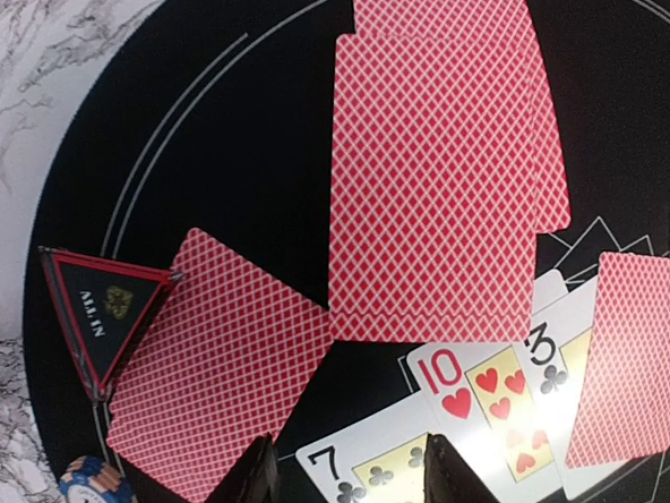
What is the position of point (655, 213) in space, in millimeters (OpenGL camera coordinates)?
(129, 16, -115)

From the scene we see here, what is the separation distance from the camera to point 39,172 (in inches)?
5.44

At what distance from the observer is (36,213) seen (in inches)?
5.34

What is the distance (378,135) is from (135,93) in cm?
10.1

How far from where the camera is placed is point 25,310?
137 millimetres

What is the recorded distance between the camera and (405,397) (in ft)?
0.41

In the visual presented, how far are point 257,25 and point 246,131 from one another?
4.5 cm

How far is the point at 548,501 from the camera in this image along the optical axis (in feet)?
0.39

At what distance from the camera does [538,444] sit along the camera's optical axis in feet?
0.39

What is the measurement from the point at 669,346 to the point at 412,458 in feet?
0.39

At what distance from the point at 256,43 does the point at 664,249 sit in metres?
0.18

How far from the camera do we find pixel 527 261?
0.11 metres

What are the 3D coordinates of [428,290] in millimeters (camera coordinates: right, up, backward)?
(27, -11, -110)

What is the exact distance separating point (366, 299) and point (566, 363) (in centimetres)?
8.1

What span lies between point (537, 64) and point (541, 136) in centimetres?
2.7

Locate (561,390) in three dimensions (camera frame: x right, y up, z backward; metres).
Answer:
(0.084, -0.052, -0.118)

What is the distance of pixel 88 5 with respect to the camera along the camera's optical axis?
13.7 centimetres

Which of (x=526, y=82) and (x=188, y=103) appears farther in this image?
(x=188, y=103)

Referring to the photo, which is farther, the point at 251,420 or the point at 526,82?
the point at 251,420

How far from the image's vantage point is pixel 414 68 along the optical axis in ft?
0.36
